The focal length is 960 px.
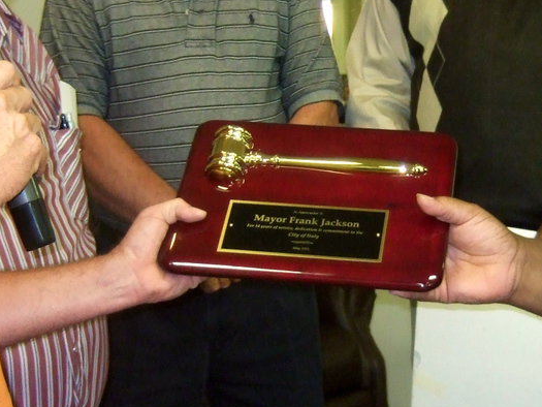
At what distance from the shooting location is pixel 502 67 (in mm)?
2090

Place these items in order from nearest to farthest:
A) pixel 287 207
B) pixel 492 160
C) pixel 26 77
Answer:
pixel 287 207, pixel 26 77, pixel 492 160

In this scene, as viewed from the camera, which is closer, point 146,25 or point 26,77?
point 26,77

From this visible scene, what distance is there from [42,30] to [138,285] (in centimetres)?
102

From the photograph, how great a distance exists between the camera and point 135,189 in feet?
6.72

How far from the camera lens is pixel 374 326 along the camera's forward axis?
3997 mm

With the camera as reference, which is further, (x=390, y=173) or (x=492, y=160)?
(x=492, y=160)

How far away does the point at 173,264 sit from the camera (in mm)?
1412

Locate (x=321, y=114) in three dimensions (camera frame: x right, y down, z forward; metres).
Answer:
(0.12, -0.21, 2.26)

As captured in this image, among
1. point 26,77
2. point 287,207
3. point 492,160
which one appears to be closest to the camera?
point 287,207

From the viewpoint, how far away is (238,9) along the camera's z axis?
7.35ft

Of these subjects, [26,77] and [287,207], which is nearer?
[287,207]

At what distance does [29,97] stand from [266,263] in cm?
40

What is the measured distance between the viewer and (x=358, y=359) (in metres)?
3.23

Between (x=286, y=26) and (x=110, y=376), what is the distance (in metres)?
0.91

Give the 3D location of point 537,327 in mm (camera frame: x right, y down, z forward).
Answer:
(552, 257, 1984)

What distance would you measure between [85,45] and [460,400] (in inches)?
45.3

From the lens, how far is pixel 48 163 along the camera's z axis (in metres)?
1.71

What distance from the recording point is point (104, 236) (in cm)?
234

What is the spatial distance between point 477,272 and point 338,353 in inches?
69.3

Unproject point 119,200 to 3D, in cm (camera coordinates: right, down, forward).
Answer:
(-33, -1, 210)

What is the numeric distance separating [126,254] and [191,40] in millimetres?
845

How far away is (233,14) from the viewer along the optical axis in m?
2.24
